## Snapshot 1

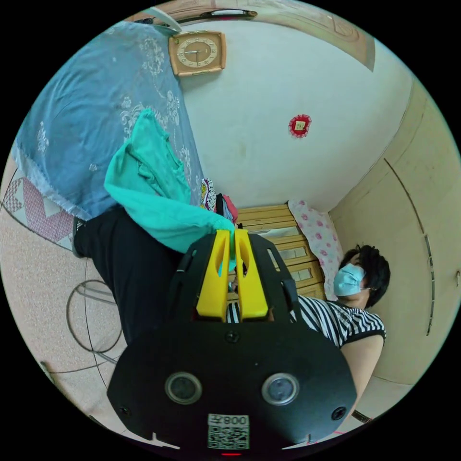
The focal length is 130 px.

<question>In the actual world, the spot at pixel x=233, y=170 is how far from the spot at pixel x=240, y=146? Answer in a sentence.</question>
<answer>I'd say 0.40 m.</answer>
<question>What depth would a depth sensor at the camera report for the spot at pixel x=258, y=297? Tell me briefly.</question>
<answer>Close to 0.07 m.</answer>
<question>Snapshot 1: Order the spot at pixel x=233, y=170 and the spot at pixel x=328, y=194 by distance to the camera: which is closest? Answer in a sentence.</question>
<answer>The spot at pixel x=233, y=170 is closer.</answer>
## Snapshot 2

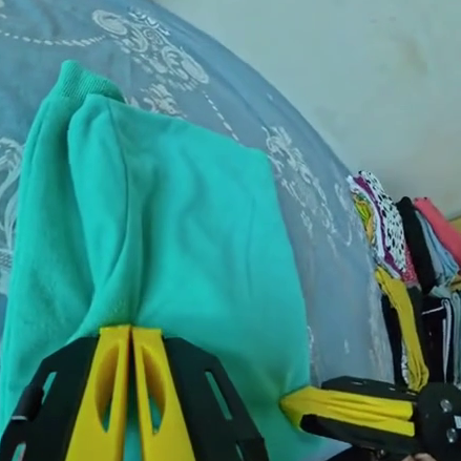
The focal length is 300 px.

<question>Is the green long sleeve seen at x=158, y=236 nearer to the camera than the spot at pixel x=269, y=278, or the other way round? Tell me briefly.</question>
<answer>Closer: the green long sleeve seen at x=158, y=236</answer>
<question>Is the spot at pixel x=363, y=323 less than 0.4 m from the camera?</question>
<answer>no</answer>
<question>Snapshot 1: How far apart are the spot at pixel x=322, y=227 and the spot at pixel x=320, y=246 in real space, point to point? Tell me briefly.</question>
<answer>Best guess: 0.47 m.</answer>
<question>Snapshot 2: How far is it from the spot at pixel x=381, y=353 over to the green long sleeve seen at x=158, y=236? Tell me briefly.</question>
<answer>Roughly 0.85 m in a straight line.</answer>
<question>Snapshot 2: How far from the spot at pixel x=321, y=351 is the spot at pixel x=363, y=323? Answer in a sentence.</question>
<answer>They're about 0.33 m apart.</answer>
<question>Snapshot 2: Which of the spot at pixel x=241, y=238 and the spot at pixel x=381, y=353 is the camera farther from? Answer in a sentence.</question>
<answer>The spot at pixel x=381, y=353, it's more distant.</answer>
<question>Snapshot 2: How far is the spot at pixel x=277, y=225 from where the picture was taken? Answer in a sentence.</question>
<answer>It's roughly 0.42 m from the lens.</answer>
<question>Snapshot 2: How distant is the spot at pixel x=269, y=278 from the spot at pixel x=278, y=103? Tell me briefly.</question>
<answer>roughly 0.87 m</answer>
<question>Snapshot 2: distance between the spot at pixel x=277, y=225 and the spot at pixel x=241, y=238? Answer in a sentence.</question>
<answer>It's about 0.09 m.</answer>
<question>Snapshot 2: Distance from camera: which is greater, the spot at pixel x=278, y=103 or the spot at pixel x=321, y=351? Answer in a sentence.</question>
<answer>The spot at pixel x=278, y=103 is deeper.</answer>
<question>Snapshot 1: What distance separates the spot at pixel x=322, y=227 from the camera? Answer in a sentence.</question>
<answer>The camera is 2.43 m from the spot at pixel x=322, y=227.</answer>
